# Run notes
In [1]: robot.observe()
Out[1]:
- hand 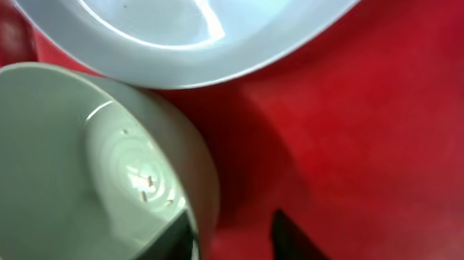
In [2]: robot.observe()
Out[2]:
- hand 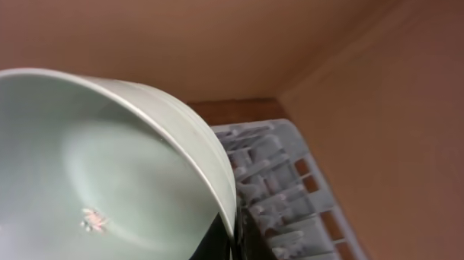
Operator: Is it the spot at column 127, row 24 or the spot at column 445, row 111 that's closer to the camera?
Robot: the spot at column 127, row 24
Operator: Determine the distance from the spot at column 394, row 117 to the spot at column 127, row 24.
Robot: 19.9 inches
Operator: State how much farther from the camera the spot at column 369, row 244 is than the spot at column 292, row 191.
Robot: 4.5 inches
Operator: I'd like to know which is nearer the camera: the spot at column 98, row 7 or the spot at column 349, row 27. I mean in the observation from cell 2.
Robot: the spot at column 98, row 7
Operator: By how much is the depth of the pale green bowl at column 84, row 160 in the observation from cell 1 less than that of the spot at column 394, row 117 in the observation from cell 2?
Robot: 14.2 inches
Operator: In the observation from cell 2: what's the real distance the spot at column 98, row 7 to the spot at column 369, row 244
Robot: 25.4 inches
